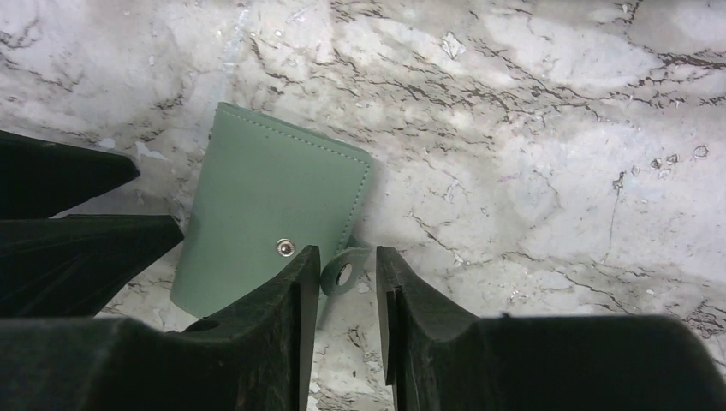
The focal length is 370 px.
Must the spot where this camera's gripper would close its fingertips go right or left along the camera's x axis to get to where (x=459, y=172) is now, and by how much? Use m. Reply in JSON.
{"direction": "right", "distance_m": 0.051}

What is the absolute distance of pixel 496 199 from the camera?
0.18m

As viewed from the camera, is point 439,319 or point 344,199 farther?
point 344,199

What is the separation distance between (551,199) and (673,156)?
0.06m

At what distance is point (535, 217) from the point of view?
17.7cm

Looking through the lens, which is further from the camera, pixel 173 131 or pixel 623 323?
pixel 173 131

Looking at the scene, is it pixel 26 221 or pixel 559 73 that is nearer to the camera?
pixel 26 221

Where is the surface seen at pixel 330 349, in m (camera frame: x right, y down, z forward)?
(-0.020, 0.077, 0.202)

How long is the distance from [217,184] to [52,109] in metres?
0.10

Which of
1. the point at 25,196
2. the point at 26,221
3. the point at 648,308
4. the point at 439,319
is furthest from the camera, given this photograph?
the point at 648,308

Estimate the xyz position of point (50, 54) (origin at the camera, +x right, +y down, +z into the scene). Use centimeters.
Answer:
(-15.7, -7.6, 18.2)

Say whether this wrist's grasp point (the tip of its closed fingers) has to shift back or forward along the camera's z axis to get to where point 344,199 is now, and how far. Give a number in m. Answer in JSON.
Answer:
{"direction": "forward", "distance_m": 0.018}

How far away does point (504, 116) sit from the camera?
169 mm

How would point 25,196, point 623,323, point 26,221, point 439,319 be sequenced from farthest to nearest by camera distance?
point 25,196, point 26,221, point 439,319, point 623,323

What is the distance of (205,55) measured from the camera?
175 millimetres

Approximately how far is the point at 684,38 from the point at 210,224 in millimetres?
227

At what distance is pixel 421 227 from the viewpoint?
0.18 m

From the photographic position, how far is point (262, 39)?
0.17m

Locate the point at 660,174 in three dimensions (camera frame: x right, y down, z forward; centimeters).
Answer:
(13.5, -1.5, 16.8)

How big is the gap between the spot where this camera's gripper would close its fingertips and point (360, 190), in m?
0.03

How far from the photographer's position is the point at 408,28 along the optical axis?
0.541 ft

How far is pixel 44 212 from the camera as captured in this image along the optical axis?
0.17 m

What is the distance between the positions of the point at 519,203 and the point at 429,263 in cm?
5.2

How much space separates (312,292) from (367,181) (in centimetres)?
6.7

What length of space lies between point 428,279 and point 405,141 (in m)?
0.07

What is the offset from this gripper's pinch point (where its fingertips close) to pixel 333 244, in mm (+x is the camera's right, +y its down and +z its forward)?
(-8, -2, 22)

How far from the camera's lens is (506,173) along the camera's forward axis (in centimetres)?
17.4
